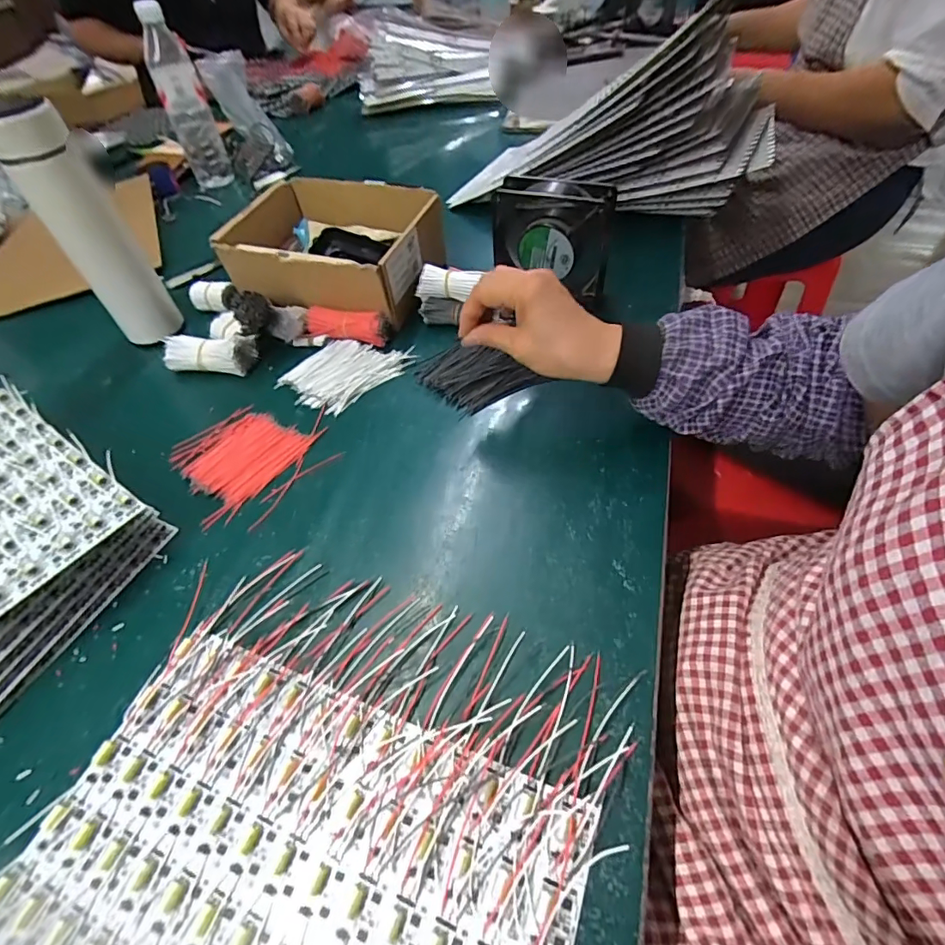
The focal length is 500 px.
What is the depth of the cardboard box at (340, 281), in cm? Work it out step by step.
Endpoints: (235, 216), (445, 264)
Actual span ≈ 26.5 cm
Apparent span = sqrt((445 - 235)^2 + (264 - 216)^2) = 215 px
Distance = focal length * actual span / apparent span = 500 * 26.5 / 215 = 61.6 cm
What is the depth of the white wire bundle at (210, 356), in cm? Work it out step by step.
Endpoints: (163, 351), (258, 357)
Actual span ≈ 10.3 cm
Apparent span = sqrt((258 - 163)^2 + (357 - 351)^2) = 95 px
Distance = focal length * actual span / apparent span = 500 * 10.3 / 95 = 54.2 cm
